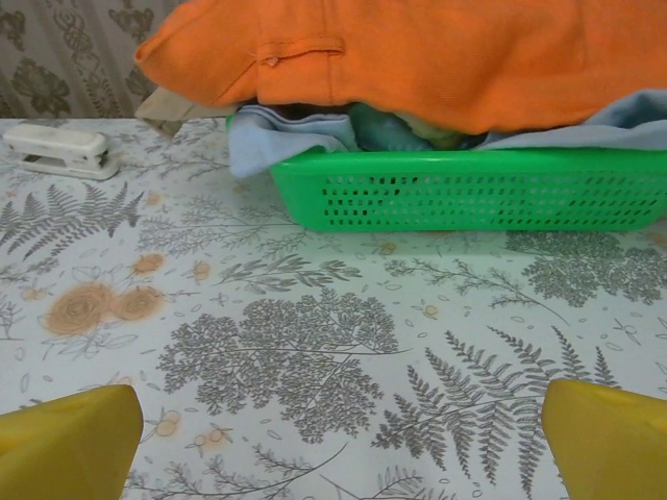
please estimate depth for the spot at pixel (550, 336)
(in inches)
around 11 inches
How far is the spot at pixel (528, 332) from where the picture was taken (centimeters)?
around 27 centimeters
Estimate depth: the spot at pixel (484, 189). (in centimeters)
around 28 centimeters
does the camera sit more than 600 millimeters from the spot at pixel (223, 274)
nope
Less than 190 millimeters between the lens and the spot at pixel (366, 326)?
nope
